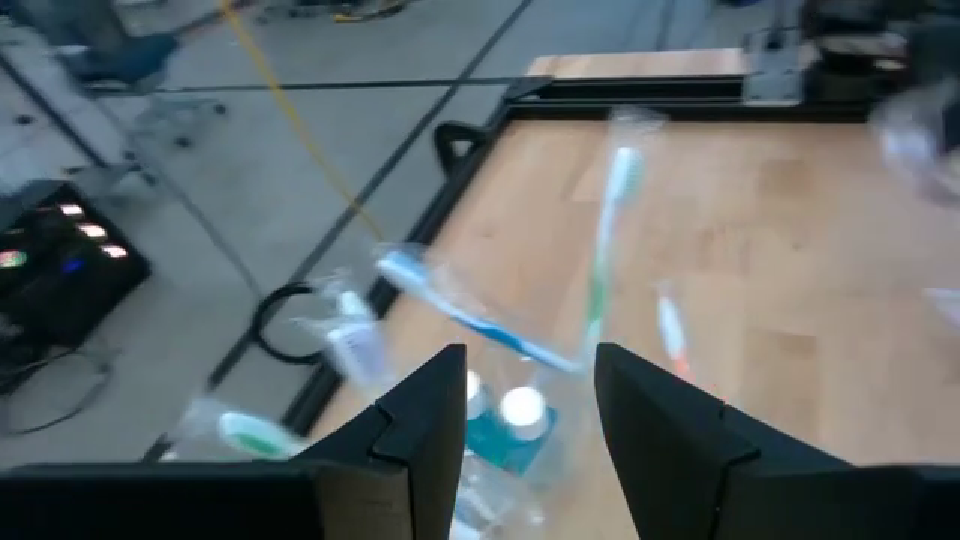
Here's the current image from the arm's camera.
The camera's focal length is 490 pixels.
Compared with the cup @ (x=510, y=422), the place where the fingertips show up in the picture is higher.
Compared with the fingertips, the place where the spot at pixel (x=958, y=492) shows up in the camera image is lower.
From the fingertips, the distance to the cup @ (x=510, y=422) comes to 16 centimeters.
